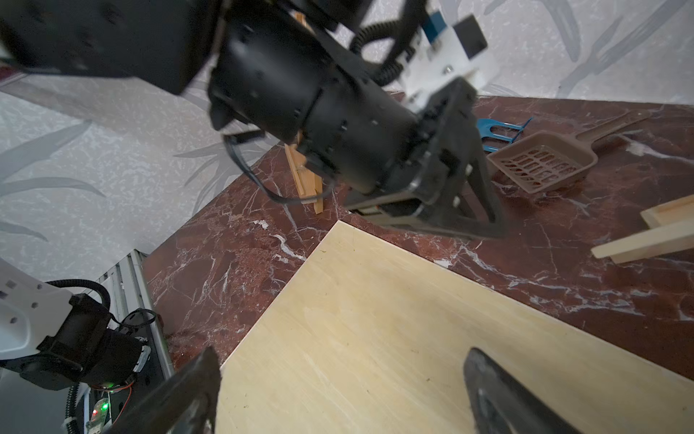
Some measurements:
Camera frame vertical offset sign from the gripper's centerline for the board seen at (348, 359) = down
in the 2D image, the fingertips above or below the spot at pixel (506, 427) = above
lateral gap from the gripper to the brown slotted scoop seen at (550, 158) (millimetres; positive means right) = 300
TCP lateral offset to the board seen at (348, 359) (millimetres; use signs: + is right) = 9
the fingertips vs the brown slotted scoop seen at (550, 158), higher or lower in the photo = lower
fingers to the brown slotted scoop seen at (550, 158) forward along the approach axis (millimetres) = 287
